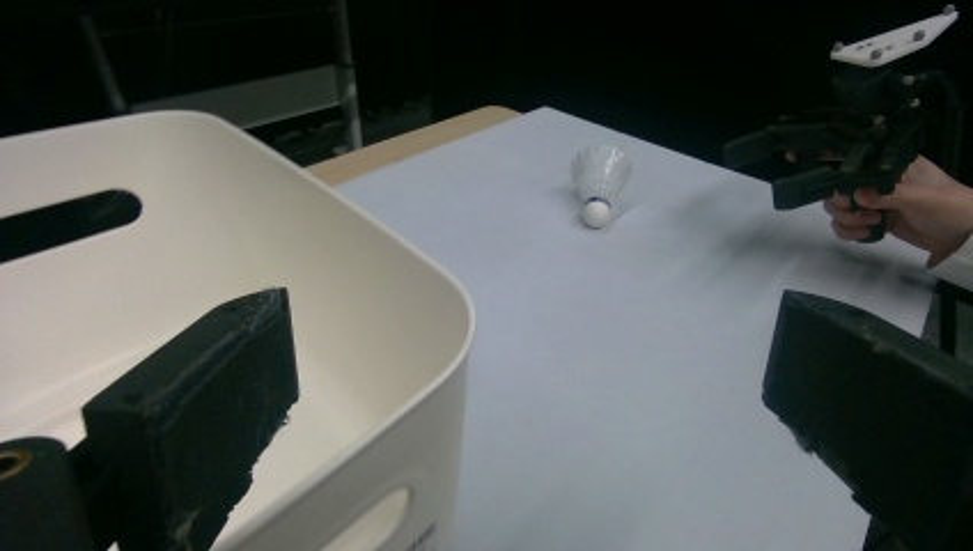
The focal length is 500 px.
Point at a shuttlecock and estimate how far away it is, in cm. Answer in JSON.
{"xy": [602, 164], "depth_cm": 49.5}
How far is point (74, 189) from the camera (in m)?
0.27
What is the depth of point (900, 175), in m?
0.36
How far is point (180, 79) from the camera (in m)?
1.58
